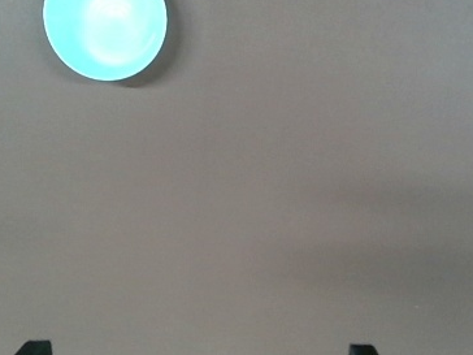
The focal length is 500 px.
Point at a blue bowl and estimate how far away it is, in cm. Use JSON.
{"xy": [105, 17], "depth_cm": 52.4}
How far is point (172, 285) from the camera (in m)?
0.586
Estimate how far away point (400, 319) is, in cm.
59.5
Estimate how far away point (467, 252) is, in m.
0.579
